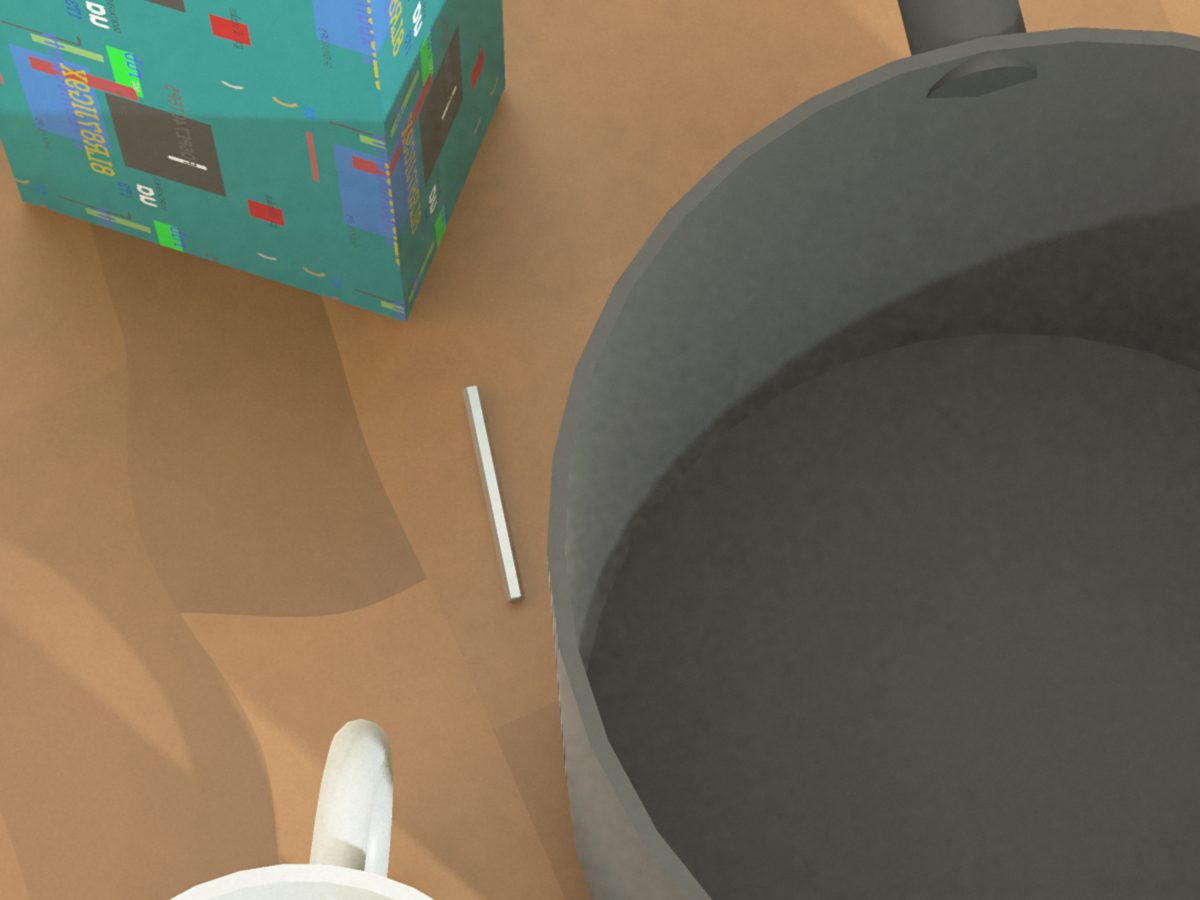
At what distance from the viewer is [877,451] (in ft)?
1.959

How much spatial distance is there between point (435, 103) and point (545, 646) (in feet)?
0.375

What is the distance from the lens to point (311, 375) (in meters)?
0.608

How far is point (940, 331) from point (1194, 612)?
0.081 meters

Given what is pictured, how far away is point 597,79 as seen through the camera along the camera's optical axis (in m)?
0.640

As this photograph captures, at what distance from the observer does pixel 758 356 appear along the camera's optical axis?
577 millimetres

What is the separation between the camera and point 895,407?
0.602m

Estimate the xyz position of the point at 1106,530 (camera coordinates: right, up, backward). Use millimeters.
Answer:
(107, -17, -590)

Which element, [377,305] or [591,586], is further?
[377,305]

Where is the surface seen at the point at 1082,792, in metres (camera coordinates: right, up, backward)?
(0.097, -0.069, -0.566)

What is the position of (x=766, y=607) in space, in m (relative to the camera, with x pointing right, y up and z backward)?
(0.035, -0.033, -0.582)

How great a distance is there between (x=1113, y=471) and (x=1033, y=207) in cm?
6.7

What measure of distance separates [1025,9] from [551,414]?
151 millimetres

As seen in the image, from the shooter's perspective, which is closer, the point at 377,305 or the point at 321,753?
the point at 321,753

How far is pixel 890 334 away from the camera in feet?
1.970

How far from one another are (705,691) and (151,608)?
11.7cm

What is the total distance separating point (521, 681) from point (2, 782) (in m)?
0.107

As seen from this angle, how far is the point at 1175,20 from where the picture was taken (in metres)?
0.648

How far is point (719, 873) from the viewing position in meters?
0.558

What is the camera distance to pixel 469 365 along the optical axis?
0.609 metres
